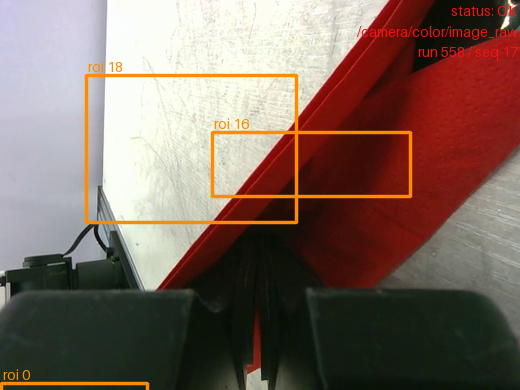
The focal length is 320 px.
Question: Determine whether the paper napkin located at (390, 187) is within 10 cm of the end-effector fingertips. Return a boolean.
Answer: true

